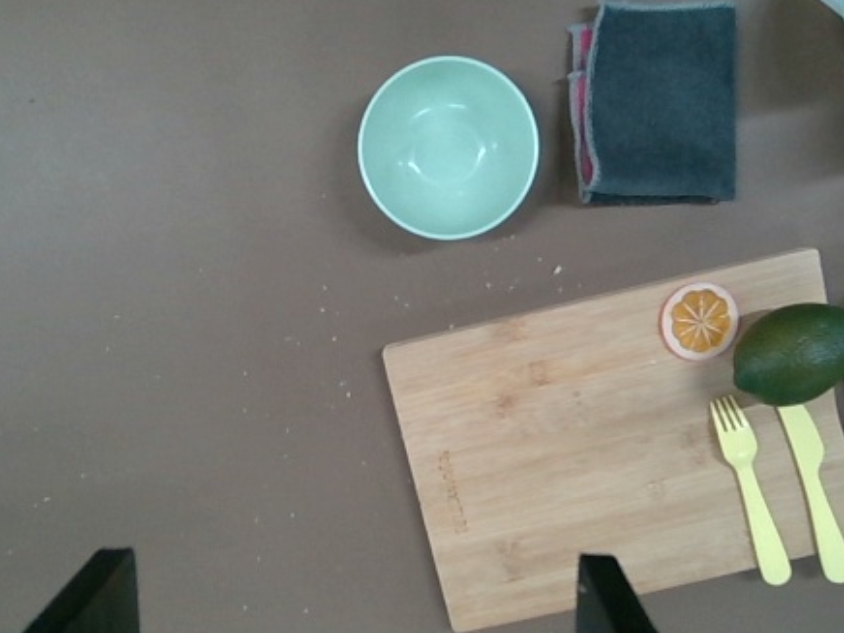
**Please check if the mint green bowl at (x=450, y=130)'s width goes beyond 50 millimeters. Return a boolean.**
true

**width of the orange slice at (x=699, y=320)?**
around 57 millimeters

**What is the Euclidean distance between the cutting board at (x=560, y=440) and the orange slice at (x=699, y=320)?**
around 135 millimeters

